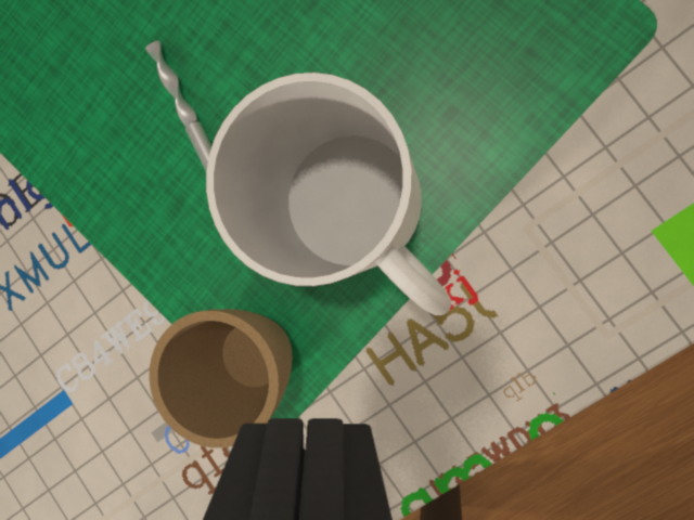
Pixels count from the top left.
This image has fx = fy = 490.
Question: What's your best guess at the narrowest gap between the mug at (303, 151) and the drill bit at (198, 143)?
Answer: ~0.033 m

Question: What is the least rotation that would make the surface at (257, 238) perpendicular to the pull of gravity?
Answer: ~90°

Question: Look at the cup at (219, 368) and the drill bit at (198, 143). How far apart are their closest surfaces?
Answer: ~0.070 m

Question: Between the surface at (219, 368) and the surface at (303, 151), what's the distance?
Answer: ~0.137 m

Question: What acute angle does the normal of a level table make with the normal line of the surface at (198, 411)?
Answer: ~82°

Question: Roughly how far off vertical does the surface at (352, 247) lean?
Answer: ~90°

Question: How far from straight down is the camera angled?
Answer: ~11°

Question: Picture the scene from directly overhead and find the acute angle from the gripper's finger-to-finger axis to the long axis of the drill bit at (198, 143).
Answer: ~62°

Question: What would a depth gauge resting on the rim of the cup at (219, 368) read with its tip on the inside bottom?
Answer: ~0.054 m

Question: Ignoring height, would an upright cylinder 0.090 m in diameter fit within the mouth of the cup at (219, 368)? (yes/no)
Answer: no

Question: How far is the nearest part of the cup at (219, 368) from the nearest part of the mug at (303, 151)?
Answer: ~0.035 m

